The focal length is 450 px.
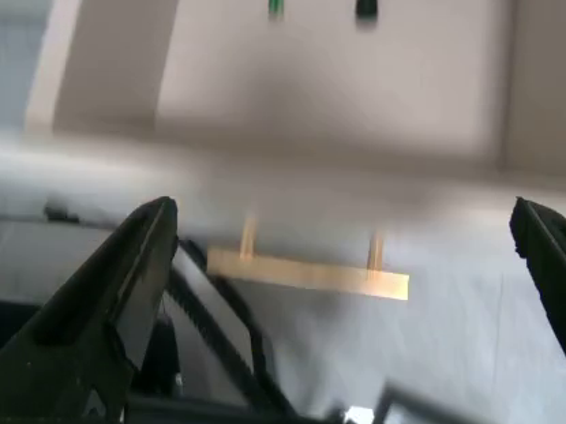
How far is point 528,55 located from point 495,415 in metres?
0.594

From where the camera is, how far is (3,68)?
0.889 metres

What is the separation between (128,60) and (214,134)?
99 mm

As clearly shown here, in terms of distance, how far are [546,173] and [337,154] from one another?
180mm

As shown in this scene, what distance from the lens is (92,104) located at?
330 mm

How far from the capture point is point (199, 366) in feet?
1.656

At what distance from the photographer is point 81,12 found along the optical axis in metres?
0.305

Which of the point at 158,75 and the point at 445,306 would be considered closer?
the point at 158,75

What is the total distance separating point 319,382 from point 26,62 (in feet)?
2.679

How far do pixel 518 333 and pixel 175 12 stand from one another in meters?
0.695

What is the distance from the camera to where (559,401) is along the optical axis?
692mm

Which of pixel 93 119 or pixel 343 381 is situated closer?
pixel 93 119

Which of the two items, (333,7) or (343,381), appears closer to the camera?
(333,7)

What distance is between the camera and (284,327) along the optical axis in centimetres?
76.5

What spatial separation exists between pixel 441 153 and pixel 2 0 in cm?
69.2

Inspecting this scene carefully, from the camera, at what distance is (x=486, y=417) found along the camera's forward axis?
2.310 feet

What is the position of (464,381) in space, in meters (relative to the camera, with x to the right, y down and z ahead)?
(0.305, 0.286, 0.718)

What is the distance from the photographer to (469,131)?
41.7cm

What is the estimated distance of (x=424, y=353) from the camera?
2.395 feet

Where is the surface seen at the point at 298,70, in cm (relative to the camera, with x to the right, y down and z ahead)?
(1.5, -13.8, 43.7)

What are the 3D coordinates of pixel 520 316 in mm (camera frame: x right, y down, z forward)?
(400, 178, 714)
